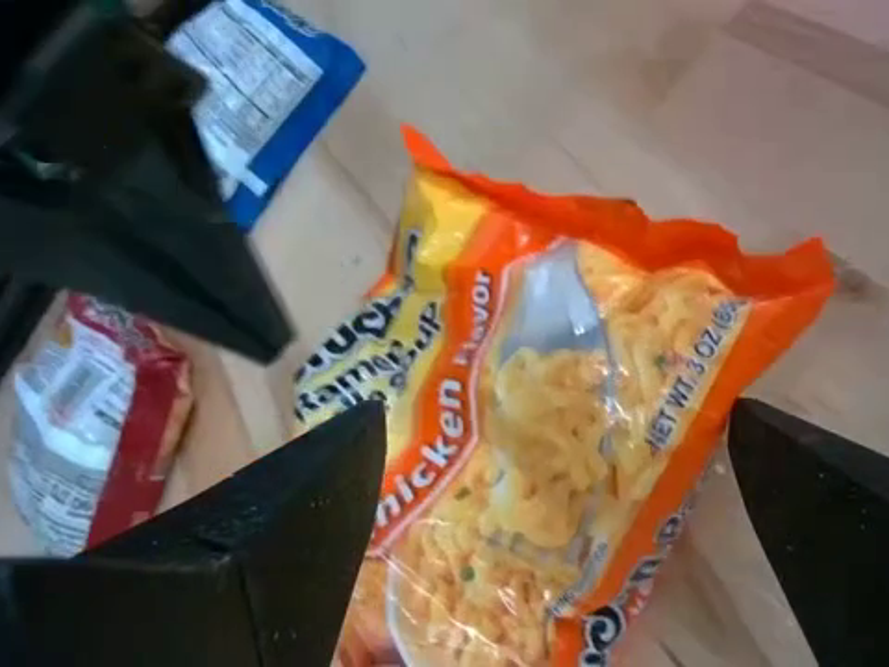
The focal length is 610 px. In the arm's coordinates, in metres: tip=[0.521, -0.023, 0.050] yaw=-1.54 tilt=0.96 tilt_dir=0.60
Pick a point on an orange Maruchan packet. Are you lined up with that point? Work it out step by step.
Orange Maruchan packet: pixel (562, 336)
Spot straight below the gripper: (602, 447)
Offset right in the image ≈ -0.006 m
Offset up in the image ≈ 0.023 m
Image right, in the arm's axes = (cos(yaw), sin(yaw)) = (cos(-1.54), sin(-1.54)) = (0.031, -1.000)
Image up, in the arm's axes = (-sin(yaw), cos(yaw)) = (1.000, 0.031)
Move = offset right × image right + offset up × image up = -0.006 × (0.031, -1.000) + 0.023 × (1.000, 0.031) = (0.023, 0.007) m
New position = tip + move = (0.521, -0.023) + (0.023, 0.007) = (0.544, -0.016) m
Distance to move = √(0.023² + 0.007²) = 0.024 m
Lined up (within 0.02 m)? 0.024 ≥ 0.02, so no
